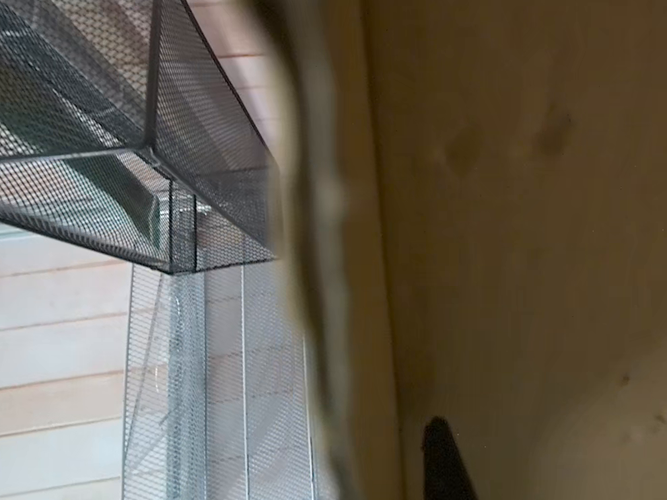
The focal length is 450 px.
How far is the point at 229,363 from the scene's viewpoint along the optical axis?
0.673 metres

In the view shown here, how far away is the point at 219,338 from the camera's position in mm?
678

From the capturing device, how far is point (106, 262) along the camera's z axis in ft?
2.357

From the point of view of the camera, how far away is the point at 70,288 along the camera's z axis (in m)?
0.717

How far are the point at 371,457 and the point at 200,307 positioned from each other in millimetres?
615

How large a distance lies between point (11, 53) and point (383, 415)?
31.0 cm

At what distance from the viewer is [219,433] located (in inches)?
25.98

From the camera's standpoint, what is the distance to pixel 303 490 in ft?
2.097

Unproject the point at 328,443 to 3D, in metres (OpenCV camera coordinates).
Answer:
(0.000, 0.027, 0.074)

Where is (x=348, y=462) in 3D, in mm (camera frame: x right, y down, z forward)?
(3, 30, 74)

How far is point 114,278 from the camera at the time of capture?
713 mm

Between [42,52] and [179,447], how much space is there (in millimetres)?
470

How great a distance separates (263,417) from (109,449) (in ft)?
0.663

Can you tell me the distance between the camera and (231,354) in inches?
26.60

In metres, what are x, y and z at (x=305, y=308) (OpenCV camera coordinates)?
(-0.004, 0.008, 0.070)

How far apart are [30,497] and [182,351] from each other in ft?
0.838

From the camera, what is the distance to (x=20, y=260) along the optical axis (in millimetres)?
728
